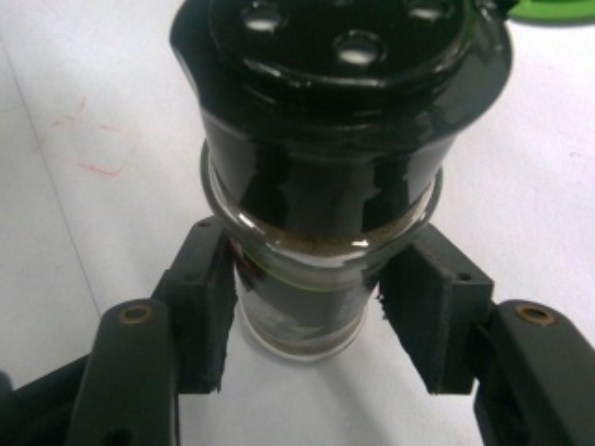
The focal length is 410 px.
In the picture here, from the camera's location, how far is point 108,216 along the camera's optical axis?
0.502 feet

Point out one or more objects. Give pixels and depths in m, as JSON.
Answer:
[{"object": "spice shaker", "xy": [326, 186], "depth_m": 0.043}]

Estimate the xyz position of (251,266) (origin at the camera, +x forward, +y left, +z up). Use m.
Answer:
(0.066, 0.008, -0.007)

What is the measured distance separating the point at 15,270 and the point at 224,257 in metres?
0.11

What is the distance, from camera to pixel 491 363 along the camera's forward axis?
67mm

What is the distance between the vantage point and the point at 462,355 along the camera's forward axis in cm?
7.3

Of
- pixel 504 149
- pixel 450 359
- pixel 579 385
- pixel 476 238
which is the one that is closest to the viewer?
pixel 579 385

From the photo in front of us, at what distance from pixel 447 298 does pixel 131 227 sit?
12.0 cm

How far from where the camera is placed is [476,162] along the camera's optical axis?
0.17 meters

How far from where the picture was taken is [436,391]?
76 millimetres

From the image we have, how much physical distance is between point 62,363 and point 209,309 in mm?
87

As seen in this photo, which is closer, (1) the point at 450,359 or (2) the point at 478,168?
(1) the point at 450,359

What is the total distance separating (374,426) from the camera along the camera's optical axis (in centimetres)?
12.0

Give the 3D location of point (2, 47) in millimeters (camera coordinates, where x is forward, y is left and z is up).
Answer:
(201, 155, 93)

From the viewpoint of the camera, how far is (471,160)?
0.17 metres

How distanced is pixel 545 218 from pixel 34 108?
0.22 m

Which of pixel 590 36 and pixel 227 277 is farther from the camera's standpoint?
pixel 590 36

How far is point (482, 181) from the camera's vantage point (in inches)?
6.56
